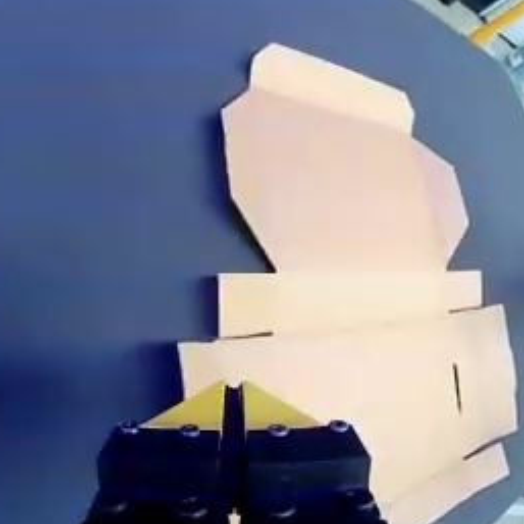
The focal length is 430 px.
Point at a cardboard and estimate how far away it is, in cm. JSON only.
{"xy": [310, 300], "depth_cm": 27.2}
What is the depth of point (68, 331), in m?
0.197
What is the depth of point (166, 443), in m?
0.083
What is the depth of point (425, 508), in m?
0.264
